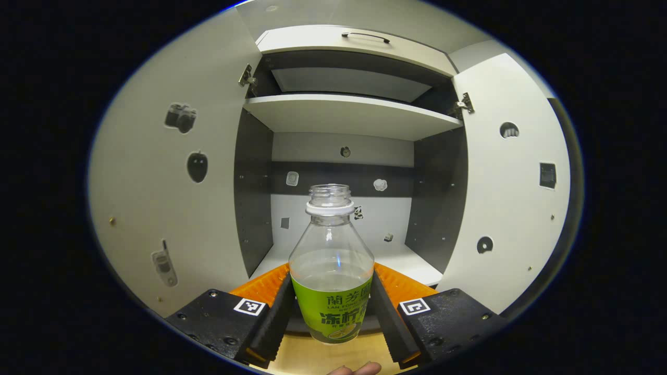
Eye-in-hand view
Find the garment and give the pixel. no garment visible
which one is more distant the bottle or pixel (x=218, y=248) pixel (x=218, y=248)
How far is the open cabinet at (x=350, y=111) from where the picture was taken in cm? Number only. 32.0
